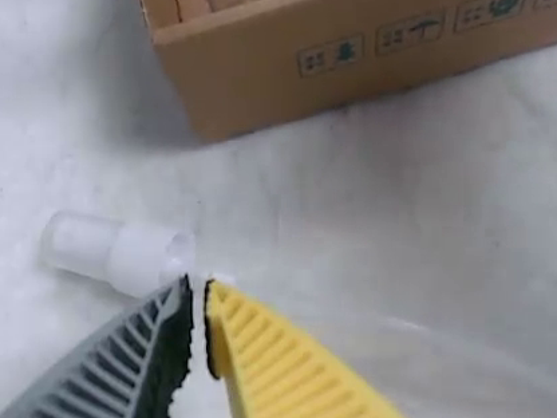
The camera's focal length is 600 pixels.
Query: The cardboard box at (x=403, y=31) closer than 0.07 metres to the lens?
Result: No.
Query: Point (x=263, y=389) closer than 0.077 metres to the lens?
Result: No.
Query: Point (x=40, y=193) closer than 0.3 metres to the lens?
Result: Yes.
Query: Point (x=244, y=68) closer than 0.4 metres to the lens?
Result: Yes.
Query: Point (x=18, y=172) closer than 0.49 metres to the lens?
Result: Yes.
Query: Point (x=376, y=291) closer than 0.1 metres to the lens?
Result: No.
